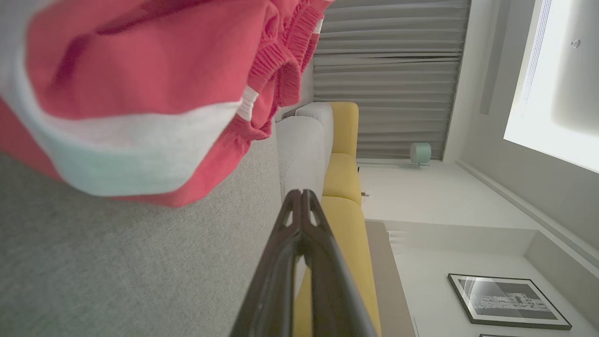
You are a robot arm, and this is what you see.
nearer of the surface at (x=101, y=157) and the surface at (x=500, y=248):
the surface at (x=101, y=157)
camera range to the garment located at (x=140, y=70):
2.8 in
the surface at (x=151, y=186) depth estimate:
3.2 in
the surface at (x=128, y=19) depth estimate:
2.9 in
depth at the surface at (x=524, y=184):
82.0 in
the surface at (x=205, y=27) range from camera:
3.6 in
